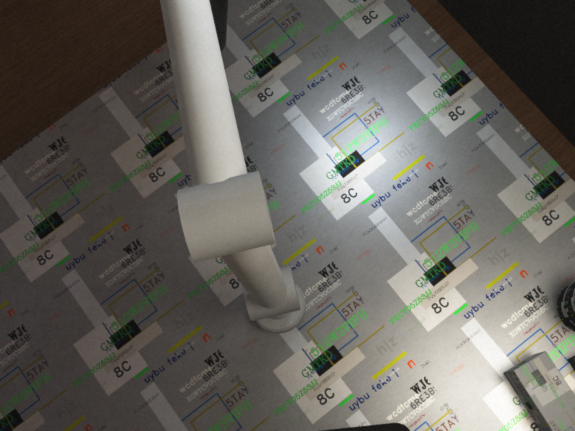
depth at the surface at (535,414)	122 centimeters
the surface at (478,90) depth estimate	141 centimeters
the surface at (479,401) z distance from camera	127 centimeters
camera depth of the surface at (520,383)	121 centimeters
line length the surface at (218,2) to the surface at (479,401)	76 centimeters
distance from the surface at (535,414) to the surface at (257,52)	79 centimeters
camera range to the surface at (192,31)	81 centimeters
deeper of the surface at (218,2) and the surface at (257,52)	The surface at (257,52)
